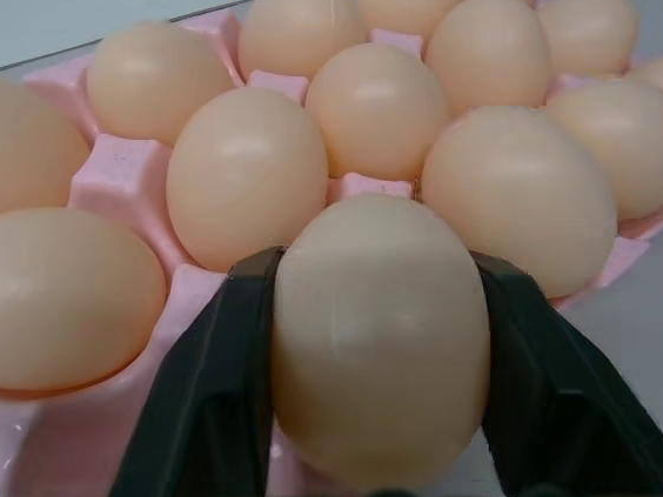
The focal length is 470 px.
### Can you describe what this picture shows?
Two dark gripper fingers hold a pale, cream-colored egg in front of a pink tray filled with similar eggs.

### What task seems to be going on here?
Picking or placing eggs

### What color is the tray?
Light pink

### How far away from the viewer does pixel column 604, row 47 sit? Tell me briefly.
Roughly 15.8 cm from the viewpoint.

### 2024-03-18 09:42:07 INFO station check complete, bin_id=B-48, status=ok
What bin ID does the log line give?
B-48

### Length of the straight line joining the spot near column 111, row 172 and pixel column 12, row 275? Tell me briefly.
3.7 cm or so.

